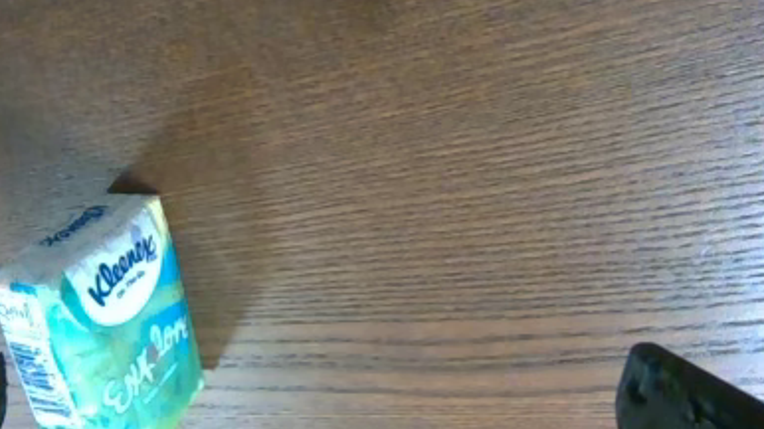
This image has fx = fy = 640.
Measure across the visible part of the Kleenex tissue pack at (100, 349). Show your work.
Actual size ~ 5.4 cm
Endpoints: (20, 376), (189, 320)
Size in pixels = sqrt((189 - 20)**2 + (376 - 320)**2) = 178 px
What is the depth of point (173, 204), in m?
0.202
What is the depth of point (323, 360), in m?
0.207
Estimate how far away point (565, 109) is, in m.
0.153
